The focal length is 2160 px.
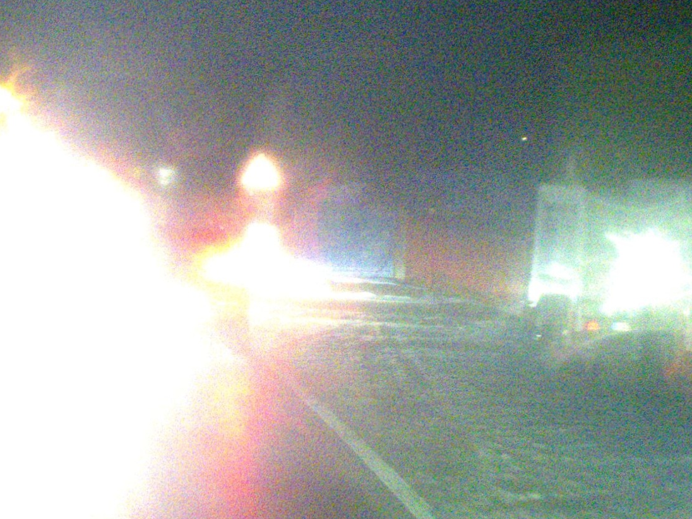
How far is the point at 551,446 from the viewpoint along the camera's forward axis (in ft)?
49.6

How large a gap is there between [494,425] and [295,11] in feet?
121

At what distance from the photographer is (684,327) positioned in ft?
86.8

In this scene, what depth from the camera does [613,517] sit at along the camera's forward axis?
11135 mm

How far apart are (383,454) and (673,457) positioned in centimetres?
197

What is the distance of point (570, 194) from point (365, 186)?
2071 cm

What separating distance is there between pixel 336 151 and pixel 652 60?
18780 mm

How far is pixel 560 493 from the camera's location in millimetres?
12641

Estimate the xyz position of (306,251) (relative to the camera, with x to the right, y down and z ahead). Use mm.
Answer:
(-970, -188, 53273)

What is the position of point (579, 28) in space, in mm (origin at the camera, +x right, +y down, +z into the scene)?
(4237, -4160, 39395)

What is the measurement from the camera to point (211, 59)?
52894 millimetres

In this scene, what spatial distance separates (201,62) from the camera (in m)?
52.7

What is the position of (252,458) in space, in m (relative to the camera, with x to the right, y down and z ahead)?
(-0.62, 1.32, 14.46)

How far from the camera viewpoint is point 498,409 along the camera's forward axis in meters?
18.1

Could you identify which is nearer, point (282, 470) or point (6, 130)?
point (282, 470)

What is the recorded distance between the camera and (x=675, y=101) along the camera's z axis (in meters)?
33.3

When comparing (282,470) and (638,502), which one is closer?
(638,502)

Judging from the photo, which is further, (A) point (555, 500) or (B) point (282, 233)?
(B) point (282, 233)

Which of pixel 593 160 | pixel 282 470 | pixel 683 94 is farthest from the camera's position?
pixel 593 160

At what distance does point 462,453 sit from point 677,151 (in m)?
19.3

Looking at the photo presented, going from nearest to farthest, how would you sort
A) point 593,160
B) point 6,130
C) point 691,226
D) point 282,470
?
point 282,470, point 691,226, point 593,160, point 6,130

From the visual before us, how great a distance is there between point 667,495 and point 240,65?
41344 millimetres

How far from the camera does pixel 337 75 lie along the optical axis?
53.1 metres
